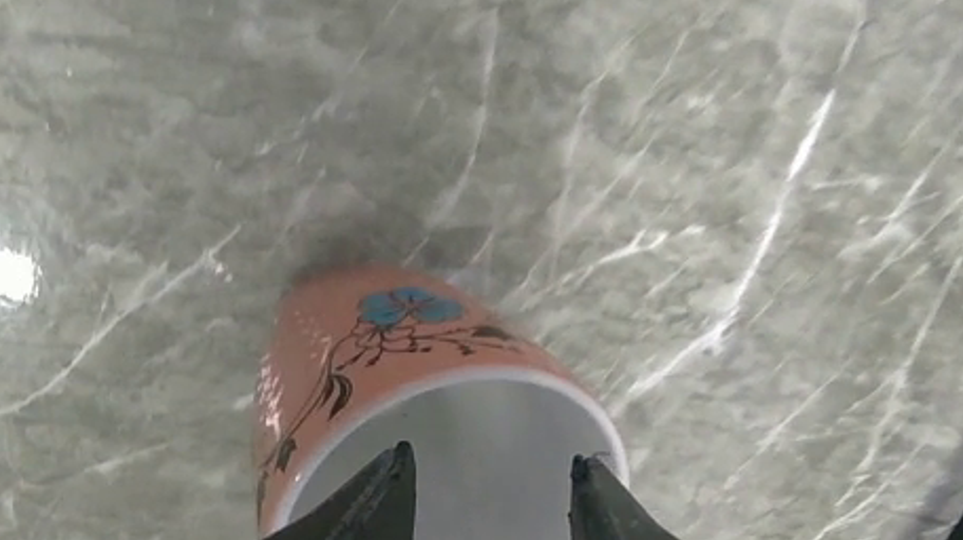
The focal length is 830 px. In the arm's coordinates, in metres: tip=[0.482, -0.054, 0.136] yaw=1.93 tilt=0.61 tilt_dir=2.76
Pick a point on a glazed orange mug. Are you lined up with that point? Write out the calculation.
Glazed orange mug: at (385, 355)
Spot straight below the gripper: (347, 281)
Gap right in the image ~ -0.010 m, after correcting for the viewing angle (in raw pixels, the point is right of the landing spot)
Gap up in the image ~ 0.010 m, after correcting for the viewing angle (in raw pixels, the point is below the landing spot)
Image right, in the arm's axes = (cos(yaw), sin(yaw)) = (cos(1.93), sin(1.93)) = (-0.352, 0.936)
Image up, in the arm's axes = (-sin(yaw), cos(yaw)) = (-0.936, -0.352)
Move = gap right * image right + gap up * image up = -0.010 * (-0.352, 0.936) + 0.010 * (-0.936, -0.352) = (-0.006, -0.013) m
Target = tip + move = (0.482, -0.054) + (-0.006, -0.013) = (0.476, -0.067) m
Length of the move = sqrt((-0.006)**2 + (-0.013)**2) = 0.014 m
Lined up (within 0.02 m)? 0.014 < 0.02, so yes
